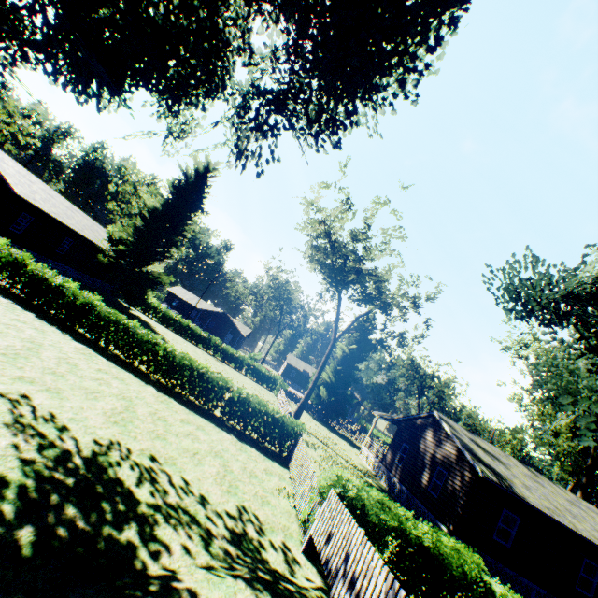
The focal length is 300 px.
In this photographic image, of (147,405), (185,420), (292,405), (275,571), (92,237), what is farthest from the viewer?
(292,405)

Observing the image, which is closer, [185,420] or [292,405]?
[185,420]

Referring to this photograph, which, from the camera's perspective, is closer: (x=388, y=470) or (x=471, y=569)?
(x=471, y=569)

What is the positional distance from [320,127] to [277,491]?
13.2 metres

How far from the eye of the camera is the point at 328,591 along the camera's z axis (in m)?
6.80

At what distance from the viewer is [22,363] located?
362 inches

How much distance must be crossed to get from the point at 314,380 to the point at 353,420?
156 ft

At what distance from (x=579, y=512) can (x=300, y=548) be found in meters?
20.6

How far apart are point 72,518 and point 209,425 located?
859cm

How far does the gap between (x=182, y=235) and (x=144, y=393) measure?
26.2 metres

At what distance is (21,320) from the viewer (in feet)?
41.1

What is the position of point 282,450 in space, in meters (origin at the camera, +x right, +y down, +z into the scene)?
(-0.83, 7.72, 15.20)

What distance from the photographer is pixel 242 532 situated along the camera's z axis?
756 centimetres

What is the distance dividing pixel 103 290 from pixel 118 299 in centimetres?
204

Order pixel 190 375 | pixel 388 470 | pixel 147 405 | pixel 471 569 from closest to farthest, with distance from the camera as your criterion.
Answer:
1. pixel 471 569
2. pixel 147 405
3. pixel 190 375
4. pixel 388 470

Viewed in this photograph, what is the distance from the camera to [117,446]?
7965mm

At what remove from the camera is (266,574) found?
634 centimetres

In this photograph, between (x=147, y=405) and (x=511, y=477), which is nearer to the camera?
(x=147, y=405)

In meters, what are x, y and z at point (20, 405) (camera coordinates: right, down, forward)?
(-6.74, 2.59, 7.23)

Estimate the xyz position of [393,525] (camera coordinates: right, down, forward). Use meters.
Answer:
(2.71, 6.47, 8.54)

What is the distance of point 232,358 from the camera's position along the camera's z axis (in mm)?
40031

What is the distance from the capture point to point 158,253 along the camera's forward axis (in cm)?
3341

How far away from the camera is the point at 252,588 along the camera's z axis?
18.2ft
